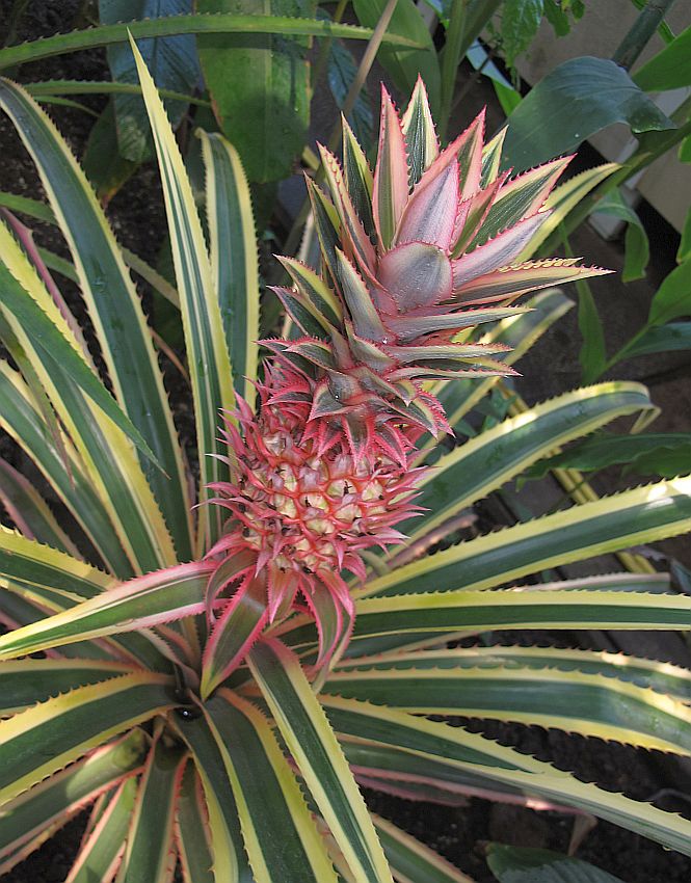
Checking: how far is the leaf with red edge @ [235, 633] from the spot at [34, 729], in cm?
About 10.6 centimeters.
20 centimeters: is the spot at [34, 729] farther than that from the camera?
yes
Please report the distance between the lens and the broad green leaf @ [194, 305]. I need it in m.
About 0.583 meters from the camera.
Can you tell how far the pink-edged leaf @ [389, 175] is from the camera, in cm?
It's 45.1 centimeters away.
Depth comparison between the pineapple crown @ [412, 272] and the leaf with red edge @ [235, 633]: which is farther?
The leaf with red edge is farther.
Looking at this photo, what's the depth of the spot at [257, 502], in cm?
Its depth is about 52.7 centimeters.
